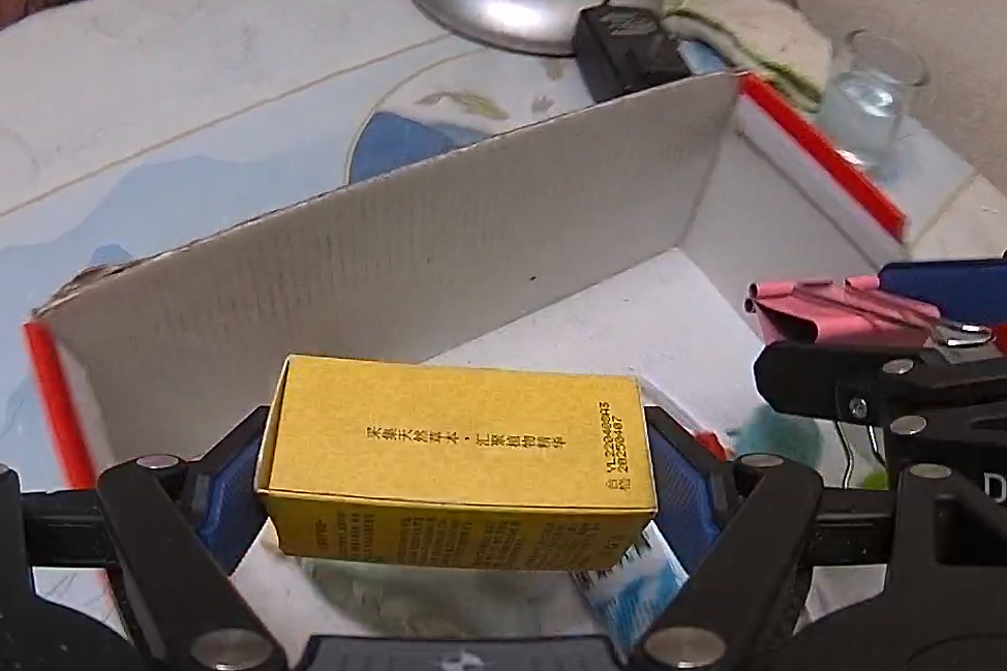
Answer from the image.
1. I'm curious how long the yellow carton is.
about 67 mm
2. Out of the yellow carton and the red-edged cardboard box, which one is the farther away?
the red-edged cardboard box
3. What's the straight distance from the yellow carton located at (458, 463) over to the red-edged cardboard box located at (427, 231)?
about 148 mm
